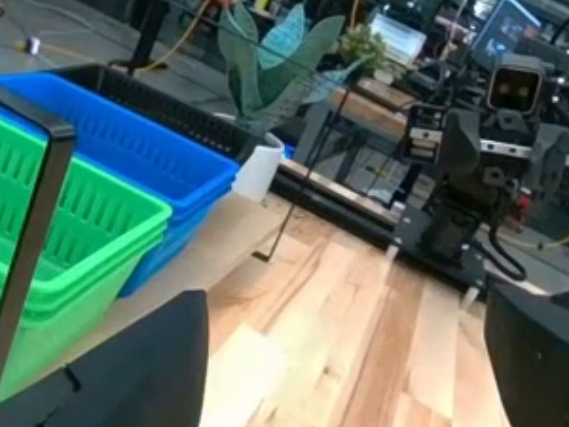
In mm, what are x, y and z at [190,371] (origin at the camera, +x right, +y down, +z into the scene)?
(-14, 23, 91)

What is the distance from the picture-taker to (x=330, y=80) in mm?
693

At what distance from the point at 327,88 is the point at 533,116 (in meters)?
0.225

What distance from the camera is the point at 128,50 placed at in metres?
5.169

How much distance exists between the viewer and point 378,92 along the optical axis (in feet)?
7.744

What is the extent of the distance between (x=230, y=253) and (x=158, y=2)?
16.478 feet

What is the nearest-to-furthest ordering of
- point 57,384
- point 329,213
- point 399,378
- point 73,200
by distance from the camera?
point 57,384
point 73,200
point 399,378
point 329,213

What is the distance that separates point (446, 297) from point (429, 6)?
465.5cm

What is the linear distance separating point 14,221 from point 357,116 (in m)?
1.968

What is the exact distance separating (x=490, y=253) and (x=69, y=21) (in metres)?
5.044

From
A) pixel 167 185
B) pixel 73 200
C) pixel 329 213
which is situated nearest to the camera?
pixel 73 200

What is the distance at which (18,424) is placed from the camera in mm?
61

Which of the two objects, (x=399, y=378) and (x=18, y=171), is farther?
(x=399, y=378)

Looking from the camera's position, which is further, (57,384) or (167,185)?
(167,185)

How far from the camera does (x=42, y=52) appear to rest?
164.29 inches

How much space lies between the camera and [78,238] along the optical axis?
12.40 inches

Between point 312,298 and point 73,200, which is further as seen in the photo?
point 312,298

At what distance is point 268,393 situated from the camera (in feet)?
1.347

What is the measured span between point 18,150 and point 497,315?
11.00 inches

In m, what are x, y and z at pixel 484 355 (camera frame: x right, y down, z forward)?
(0.201, 0.143, 0.614)

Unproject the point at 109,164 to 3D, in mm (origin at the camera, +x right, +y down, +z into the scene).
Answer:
(-120, -34, 423)

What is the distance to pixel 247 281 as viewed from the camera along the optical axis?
1.791ft

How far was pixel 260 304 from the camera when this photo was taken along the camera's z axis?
52.0 centimetres
